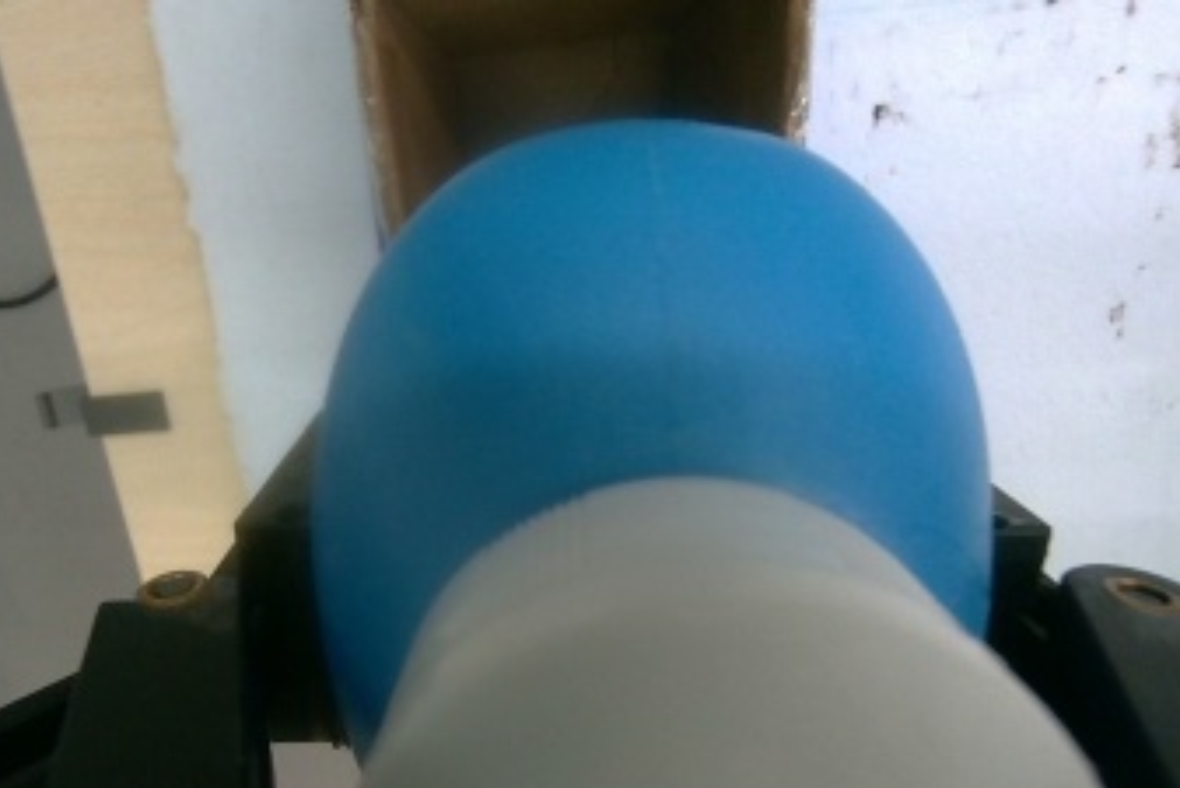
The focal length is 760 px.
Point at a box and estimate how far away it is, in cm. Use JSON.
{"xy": [484, 71], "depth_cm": 31.3}
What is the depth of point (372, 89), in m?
0.17
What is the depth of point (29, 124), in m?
0.35
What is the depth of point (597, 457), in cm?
7.7
